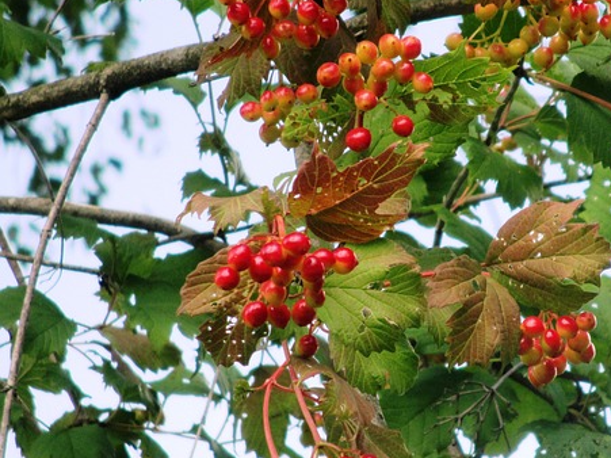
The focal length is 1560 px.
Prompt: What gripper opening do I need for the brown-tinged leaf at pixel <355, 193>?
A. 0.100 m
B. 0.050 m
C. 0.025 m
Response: B. 0.050 m

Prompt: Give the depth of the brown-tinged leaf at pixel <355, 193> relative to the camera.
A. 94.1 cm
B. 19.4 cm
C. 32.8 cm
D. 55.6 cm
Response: D. 55.6 cm

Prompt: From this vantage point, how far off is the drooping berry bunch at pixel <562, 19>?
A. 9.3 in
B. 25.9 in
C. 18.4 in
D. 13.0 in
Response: B. 25.9 in

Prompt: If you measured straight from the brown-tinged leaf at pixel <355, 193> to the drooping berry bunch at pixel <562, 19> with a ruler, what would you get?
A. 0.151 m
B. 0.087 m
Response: A. 0.151 m

